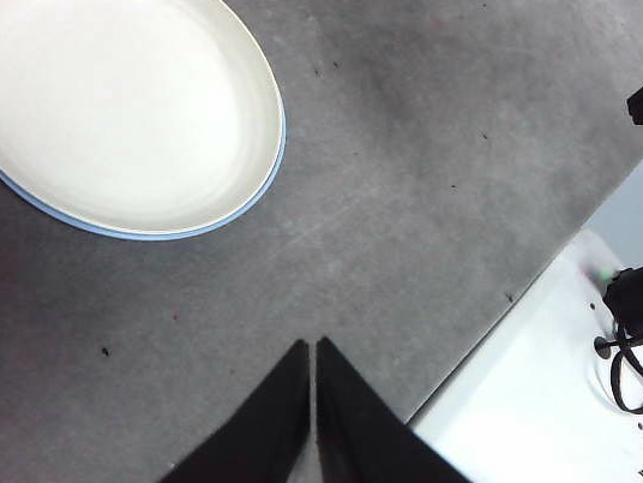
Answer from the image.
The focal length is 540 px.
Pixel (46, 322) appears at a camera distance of 29.6cm.
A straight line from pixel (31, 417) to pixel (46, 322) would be 4.9cm long.
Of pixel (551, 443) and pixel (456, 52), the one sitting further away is pixel (456, 52).
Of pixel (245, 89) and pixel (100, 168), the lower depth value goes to pixel (100, 168).
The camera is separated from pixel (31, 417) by 27.8cm.
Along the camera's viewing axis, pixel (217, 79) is 39.7cm out.
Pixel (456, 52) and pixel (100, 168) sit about 38.2cm from each other.
